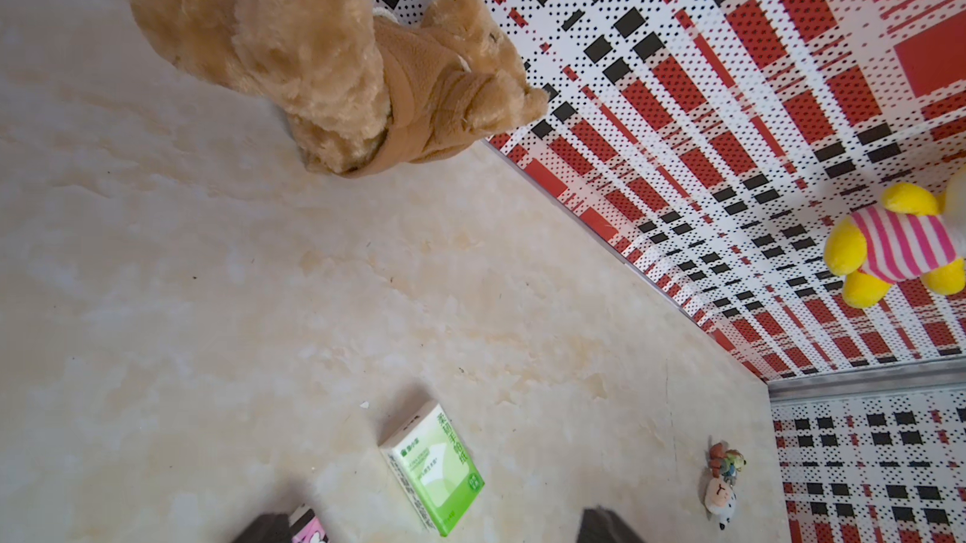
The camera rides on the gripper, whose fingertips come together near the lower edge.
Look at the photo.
the green-and-white pack at <430, 461> ahead of fingertips along the approach axis - 15.0 cm
Image-frame vertical shift to point the gripper at the brown plush bear at <386, 92> - up
L/R offset from the jaws to the brown plush bear at <386, 92> - left 3.0 cm
forward reach from fingertips to the brown plush bear at <386, 92> - 23.1 cm
